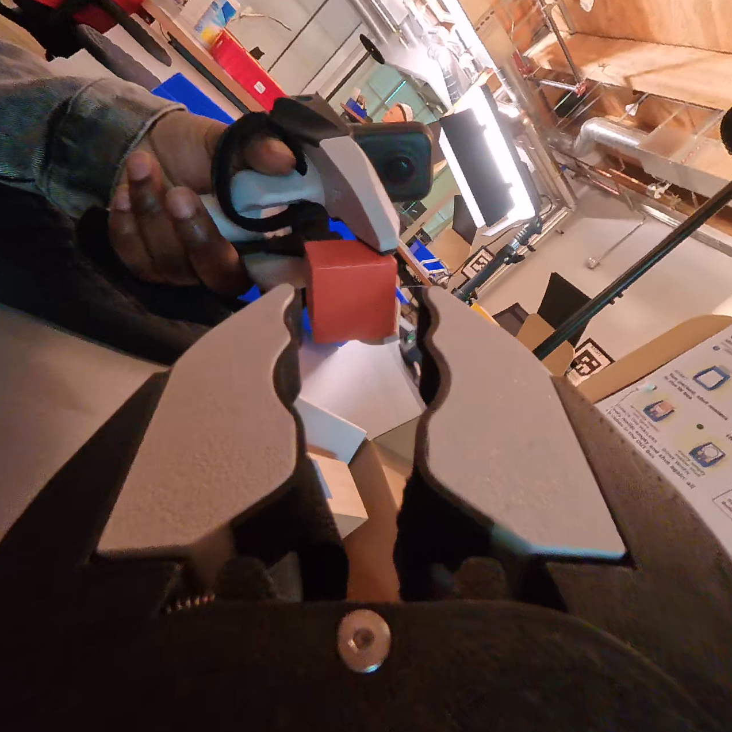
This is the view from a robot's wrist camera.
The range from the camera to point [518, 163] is 34 in.
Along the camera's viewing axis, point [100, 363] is 10 in out.
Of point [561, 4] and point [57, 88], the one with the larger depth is point [561, 4].
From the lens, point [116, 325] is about 10 in away.
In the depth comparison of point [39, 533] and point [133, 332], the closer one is point [39, 533].
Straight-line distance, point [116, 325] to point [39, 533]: 9 in.
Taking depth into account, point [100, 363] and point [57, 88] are 6 in apart.
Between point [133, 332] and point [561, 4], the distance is 227 in.
